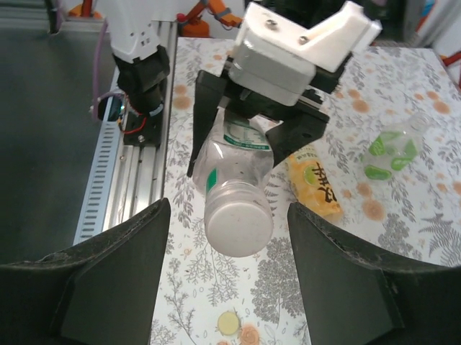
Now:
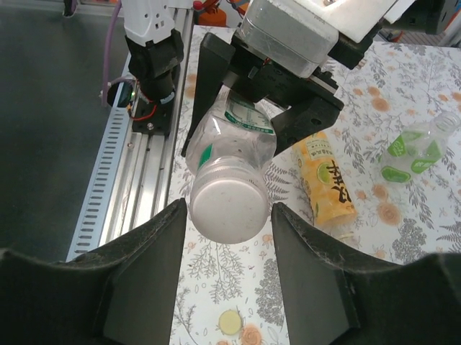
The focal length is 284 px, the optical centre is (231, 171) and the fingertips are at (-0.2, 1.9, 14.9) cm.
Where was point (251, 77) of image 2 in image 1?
[243, 99]
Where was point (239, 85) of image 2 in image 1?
[233, 105]
